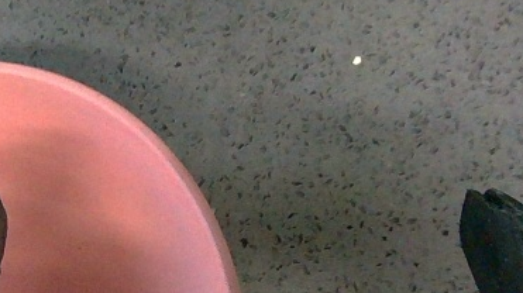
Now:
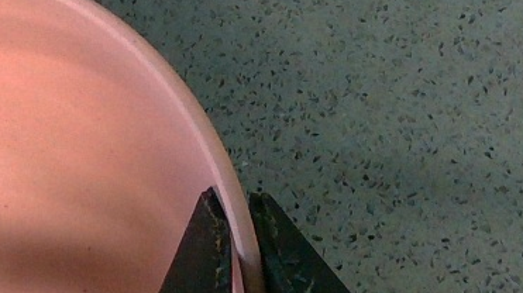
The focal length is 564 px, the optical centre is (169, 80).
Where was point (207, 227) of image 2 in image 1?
on the gripper
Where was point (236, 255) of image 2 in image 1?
on the gripper
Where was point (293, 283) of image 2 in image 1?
on the gripper
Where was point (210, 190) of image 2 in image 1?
on the gripper
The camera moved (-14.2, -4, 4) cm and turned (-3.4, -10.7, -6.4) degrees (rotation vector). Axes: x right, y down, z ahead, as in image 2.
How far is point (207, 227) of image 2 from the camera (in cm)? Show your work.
In image 1: it moves with the camera, so can't triangulate
Depth by eye ~ 8.6 cm
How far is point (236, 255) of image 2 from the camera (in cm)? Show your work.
In image 1: it moves with the camera, so can't triangulate
Depth by eye ~ 8.5 cm
